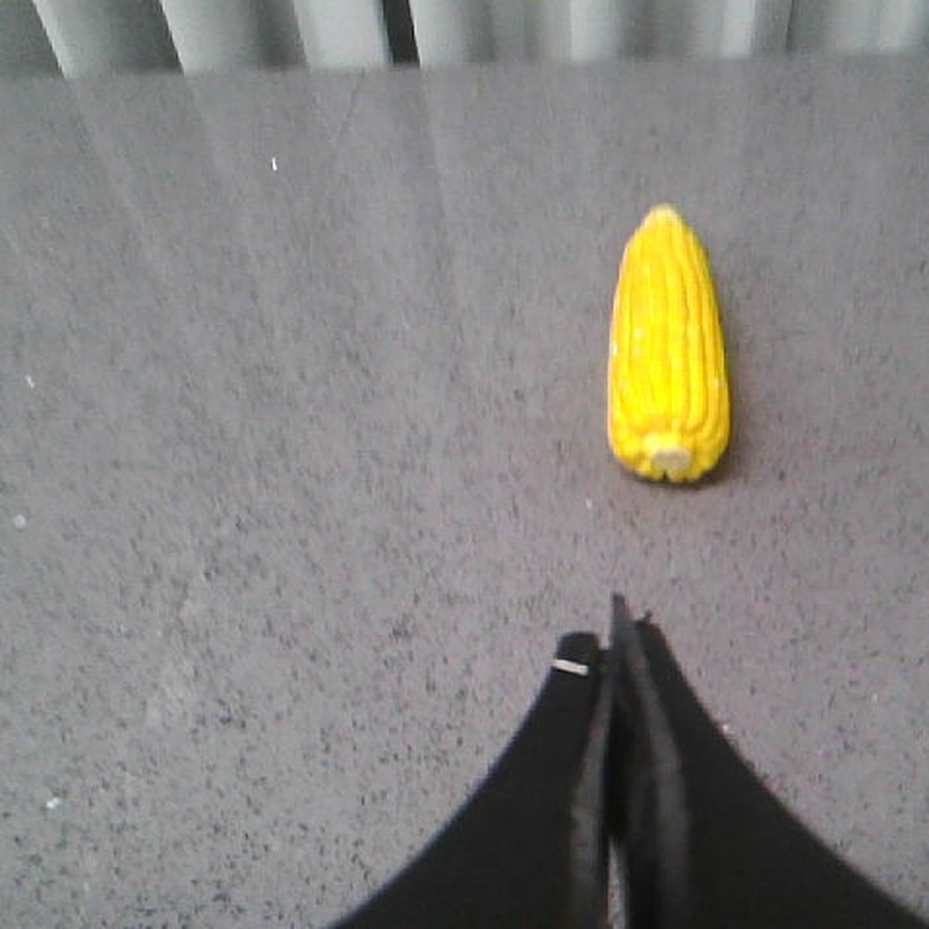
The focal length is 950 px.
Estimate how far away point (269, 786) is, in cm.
31.4
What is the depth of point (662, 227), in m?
0.470
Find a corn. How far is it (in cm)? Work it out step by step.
Pixel: (666, 353)
Endpoints: (610, 343), (722, 343)
Apparent span = 722 − 610 = 112 px
Real span ≈ 4.8 cm
Depth = focal length × real span ÷ apparent span = 950 × 4.8 ÷ 112 = 40.7 cm
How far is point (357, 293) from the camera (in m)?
0.498
